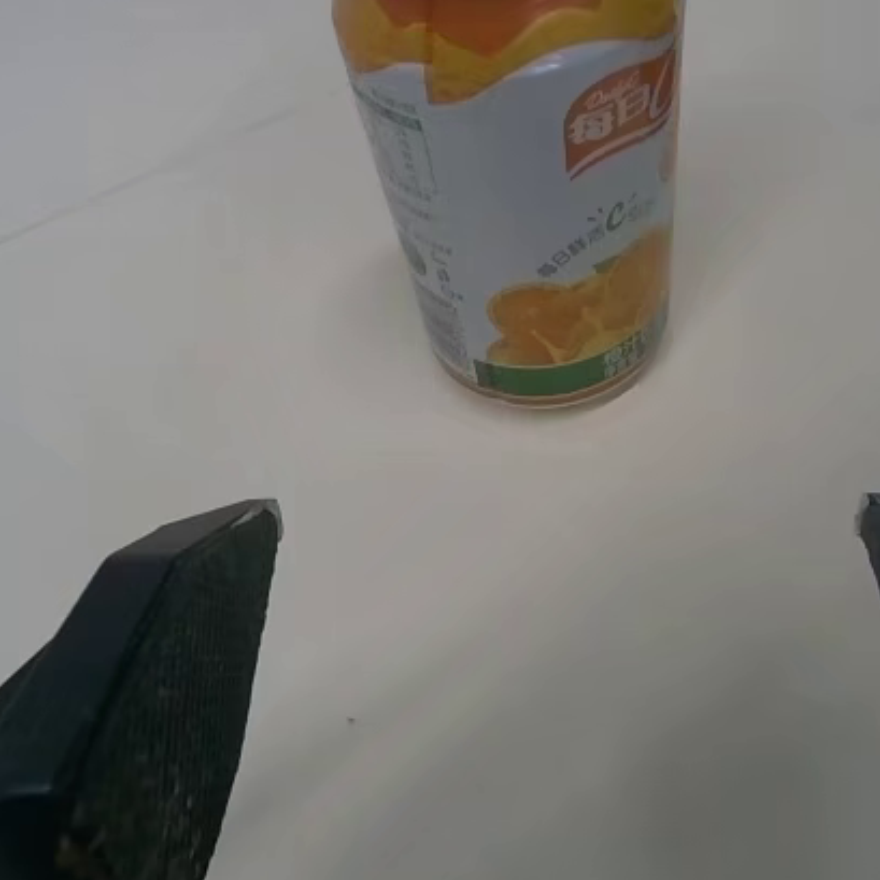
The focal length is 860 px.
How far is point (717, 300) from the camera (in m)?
0.229
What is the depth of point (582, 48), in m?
0.133
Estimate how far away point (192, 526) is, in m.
0.089
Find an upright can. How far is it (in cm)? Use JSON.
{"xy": [515, 158], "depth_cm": 14.5}
